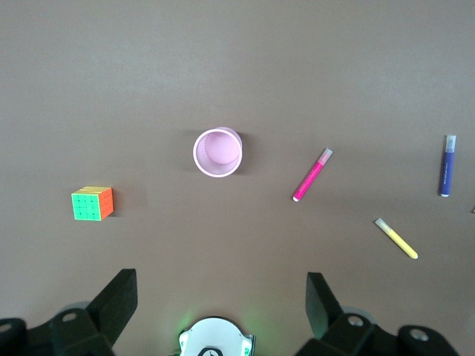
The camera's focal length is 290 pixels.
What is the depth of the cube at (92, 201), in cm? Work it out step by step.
Real size ~ 7.8 cm
Edges: (92, 186), (92, 220)
Size in pixels = 220 - 186 = 34 px
Depth = focal length * real size / size in pixels = 290 * 7.8 / 34 = 66.5 cm
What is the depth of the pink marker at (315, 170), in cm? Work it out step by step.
Real size ~ 13.2 cm
Edges: (295, 200), (330, 149)
Size in pixels = sqrt((330 - 295)**2 + (200 - 149)**2) = 62 px
Depth = focal length * real size / size in pixels = 290 * 13.2 / 62 = 61.7 cm
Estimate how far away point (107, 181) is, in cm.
65.8
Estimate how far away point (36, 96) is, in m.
0.615
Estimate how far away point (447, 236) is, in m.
0.653
